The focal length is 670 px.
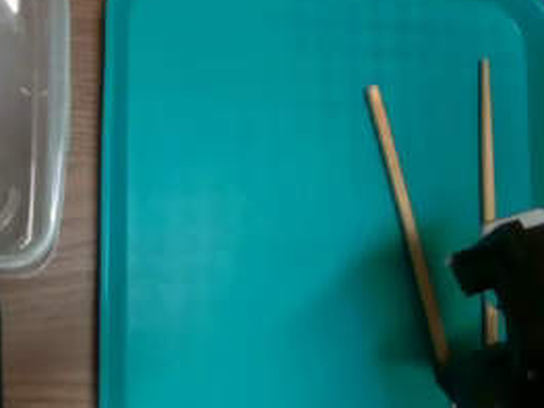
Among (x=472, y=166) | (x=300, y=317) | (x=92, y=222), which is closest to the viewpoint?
(x=92, y=222)

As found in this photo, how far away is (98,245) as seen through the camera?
38.2cm

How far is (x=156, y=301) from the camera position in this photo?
1.274ft

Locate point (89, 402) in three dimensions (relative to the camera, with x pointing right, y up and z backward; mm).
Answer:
(-104, -114, -370)

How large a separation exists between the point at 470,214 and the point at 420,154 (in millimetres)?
52

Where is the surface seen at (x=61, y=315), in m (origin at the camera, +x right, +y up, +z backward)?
(-0.121, -0.064, -0.370)

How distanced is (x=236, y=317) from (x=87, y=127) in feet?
0.47

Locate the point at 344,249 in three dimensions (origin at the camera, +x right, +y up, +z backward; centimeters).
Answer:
(4.3, -2.9, -43.3)

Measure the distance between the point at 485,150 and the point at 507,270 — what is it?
0.15 metres

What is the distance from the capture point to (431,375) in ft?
1.45

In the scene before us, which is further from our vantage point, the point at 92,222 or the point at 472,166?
the point at 472,166

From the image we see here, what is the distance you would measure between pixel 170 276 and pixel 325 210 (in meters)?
0.11

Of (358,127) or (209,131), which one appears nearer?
(209,131)

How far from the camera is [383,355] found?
1.421 ft

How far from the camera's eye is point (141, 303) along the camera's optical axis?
1.264 feet

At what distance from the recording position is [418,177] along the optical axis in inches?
17.96

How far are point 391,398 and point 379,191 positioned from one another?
0.427 feet

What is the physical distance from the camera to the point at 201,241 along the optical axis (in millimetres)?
402

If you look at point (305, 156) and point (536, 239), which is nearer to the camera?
point (536, 239)

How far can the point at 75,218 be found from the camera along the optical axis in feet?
1.25

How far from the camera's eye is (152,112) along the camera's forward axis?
401 millimetres

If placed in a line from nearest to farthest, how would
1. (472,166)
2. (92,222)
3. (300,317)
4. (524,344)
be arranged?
(524,344) < (92,222) < (300,317) < (472,166)

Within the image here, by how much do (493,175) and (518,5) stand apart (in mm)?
118
